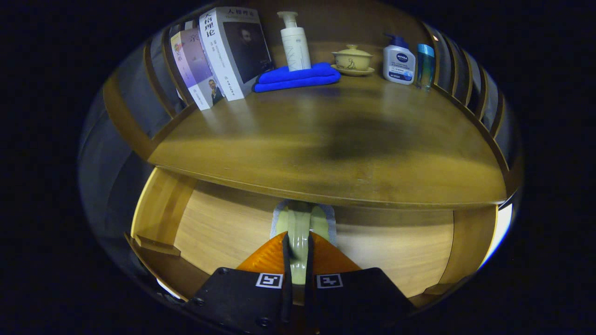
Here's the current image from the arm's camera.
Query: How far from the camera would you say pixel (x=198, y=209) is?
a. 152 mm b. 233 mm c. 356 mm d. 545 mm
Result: b
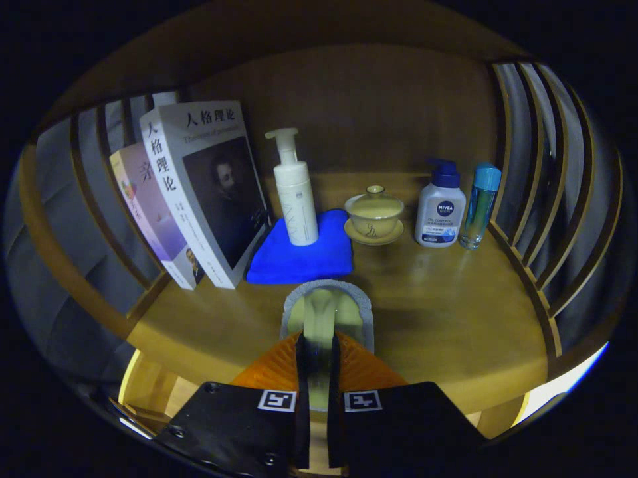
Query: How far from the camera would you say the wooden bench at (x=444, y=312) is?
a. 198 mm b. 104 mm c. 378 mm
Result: a
